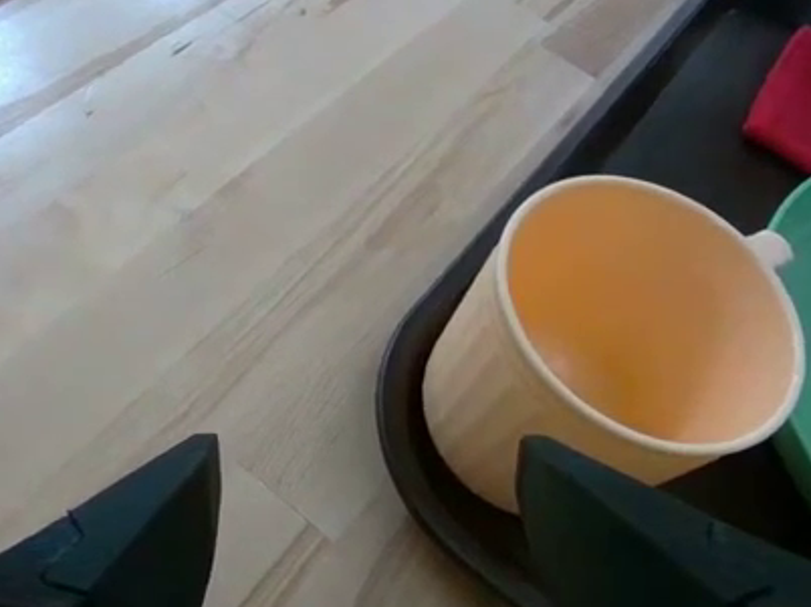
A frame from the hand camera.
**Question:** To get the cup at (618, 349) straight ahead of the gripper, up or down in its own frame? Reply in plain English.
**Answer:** It's down.

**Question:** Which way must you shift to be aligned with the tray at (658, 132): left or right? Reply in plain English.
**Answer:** It's right for the tray at (658, 132).

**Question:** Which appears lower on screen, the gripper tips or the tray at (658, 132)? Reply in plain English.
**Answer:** The gripper tips are lower in the picture.

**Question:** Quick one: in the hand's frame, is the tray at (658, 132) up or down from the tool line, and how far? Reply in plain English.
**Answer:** It's 2.0 inches up in the gripper's frame.

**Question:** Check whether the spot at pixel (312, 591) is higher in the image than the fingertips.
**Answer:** No.

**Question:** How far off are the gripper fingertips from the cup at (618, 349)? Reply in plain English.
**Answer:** 6.5 inches in a straight line.

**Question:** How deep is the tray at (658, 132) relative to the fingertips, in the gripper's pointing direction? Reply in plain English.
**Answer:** Approx. 10.4 inches.

